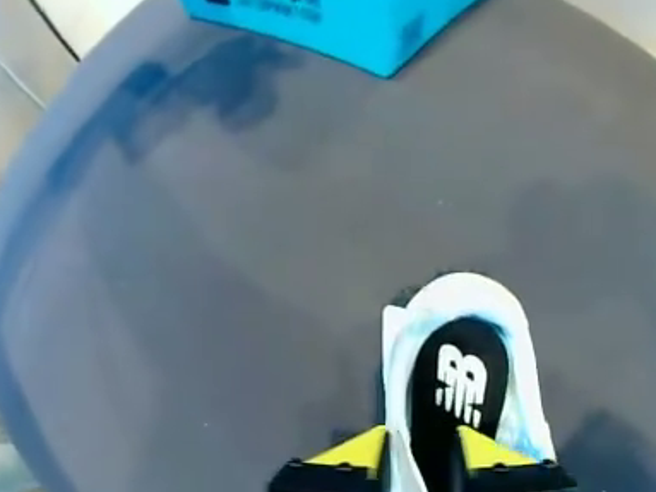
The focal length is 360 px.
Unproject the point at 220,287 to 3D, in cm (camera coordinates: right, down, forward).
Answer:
(-9.5, 3.2, 30.4)

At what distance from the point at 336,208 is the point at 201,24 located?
1.263 feet

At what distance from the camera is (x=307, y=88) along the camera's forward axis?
14.01 inches

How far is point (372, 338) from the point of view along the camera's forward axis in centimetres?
26.9

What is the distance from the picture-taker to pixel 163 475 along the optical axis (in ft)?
0.865

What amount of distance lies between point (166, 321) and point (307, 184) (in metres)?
0.176

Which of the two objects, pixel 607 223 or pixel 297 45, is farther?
pixel 297 45

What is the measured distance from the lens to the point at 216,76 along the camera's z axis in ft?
1.274

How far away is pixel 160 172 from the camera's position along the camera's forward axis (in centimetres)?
35.7

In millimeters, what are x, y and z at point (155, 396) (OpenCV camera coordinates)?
(-168, 127, 287)

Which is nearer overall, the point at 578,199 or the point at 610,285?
the point at 610,285

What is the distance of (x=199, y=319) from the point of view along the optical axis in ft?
0.981

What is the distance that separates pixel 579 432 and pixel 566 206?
0.670 feet

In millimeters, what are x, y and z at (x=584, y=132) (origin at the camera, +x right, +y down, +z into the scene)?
(255, -131, 294)

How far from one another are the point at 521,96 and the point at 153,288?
411mm

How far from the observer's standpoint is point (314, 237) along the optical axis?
0.302m

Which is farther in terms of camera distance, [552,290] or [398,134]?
[398,134]

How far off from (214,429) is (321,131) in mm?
280

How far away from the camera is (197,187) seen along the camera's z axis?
0.340 metres

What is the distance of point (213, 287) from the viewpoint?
305 mm

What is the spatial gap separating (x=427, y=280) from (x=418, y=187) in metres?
0.081
